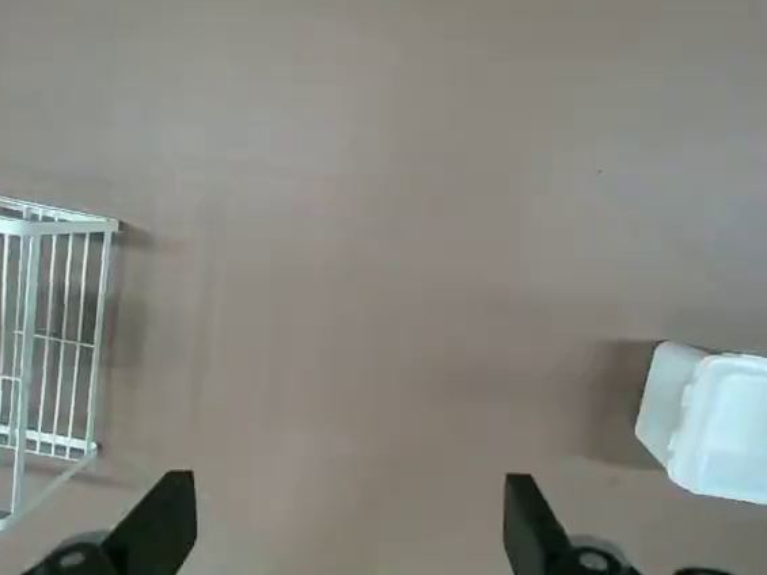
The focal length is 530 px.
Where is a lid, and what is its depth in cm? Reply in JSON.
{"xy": [741, 442], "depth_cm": 53.3}
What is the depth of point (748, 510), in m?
0.69
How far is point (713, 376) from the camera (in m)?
0.53
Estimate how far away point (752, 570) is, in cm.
69.8
